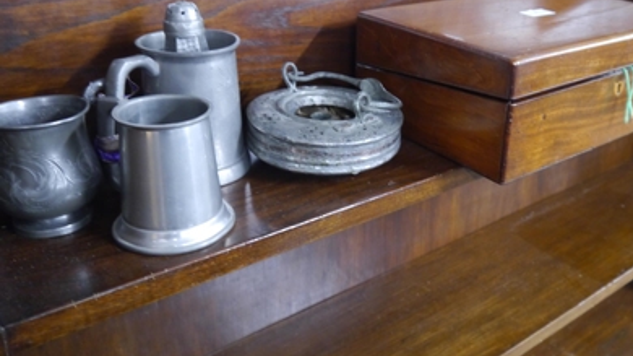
Need depth of the writing box lid at (520, 39) from the camera. Report lengths in inches. No need to be exact. Write numbers in words. Thirty-seven inches.
depth of the pewter mug at (167, 176)
Report lengths in inches. No need to be exact. Write numbers in words. Thirty inches.
I'd like the distance from the camera to the mahogany writing box at (529, 72). Report lengths in inches. No need to be exact. Write numbers in words. Thirty-five inches.
Say how far the mahogany writing box at (529, 72) is from the pewter jug at (182, 75). Report lengths in inches. No need to be exact. Write numbers in words. Twelve inches.
Is the pewter jug at (182, 75) farther from the camera than the spot at (551, 351)? No.
The spot at (528, 269) further away than the spot at (34, 36)? Yes.
I want to know how far the writing box lid at (520, 39) is from the pewter mug at (167, 176). Report lengths in inches. No need to be exact. Write numbers in words. Fourteen inches.
